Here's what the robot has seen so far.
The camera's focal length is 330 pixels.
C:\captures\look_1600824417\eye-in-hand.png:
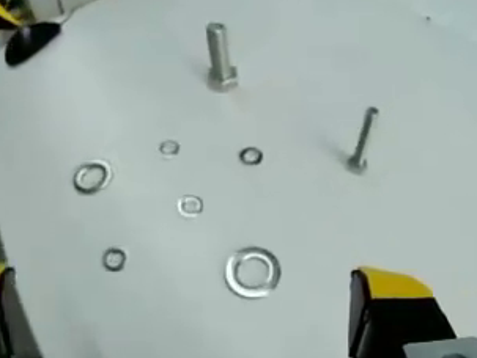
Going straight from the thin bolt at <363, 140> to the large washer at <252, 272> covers 119 mm.
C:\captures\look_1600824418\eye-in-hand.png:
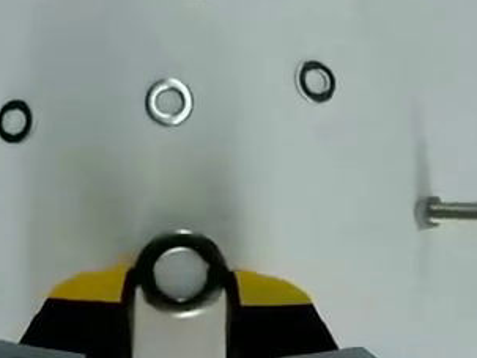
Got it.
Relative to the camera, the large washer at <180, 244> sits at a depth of 127 mm.
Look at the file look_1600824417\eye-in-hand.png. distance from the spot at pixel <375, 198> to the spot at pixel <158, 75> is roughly 252 mm
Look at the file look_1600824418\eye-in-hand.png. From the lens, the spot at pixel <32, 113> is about 118 mm away.
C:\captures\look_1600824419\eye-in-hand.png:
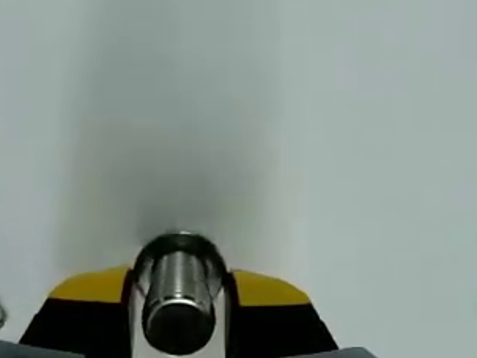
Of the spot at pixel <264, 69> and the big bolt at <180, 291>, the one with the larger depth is the spot at pixel <264, 69>.
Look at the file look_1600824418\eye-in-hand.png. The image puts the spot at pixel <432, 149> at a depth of 154 mm.
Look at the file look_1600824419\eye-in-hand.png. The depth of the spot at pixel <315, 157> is 152 mm.
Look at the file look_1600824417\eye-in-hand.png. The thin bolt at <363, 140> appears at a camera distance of 232 mm.
